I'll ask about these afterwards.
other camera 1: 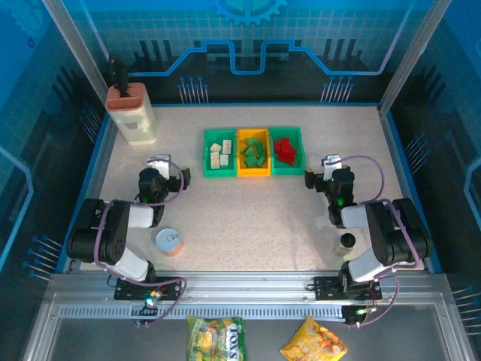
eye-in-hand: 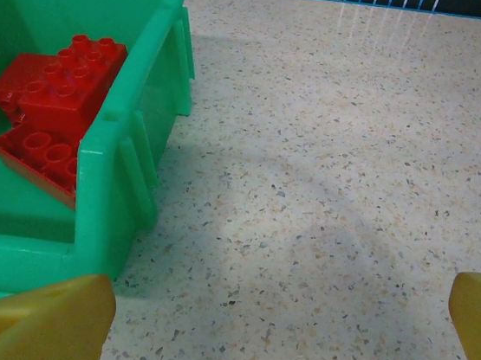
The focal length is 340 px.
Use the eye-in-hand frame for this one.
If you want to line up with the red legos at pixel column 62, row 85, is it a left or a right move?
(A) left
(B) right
(A)
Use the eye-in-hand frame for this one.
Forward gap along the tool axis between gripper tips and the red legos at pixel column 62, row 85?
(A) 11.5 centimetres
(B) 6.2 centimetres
(A)
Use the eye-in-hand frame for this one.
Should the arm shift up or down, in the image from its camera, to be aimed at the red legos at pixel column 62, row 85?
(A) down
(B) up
(B)
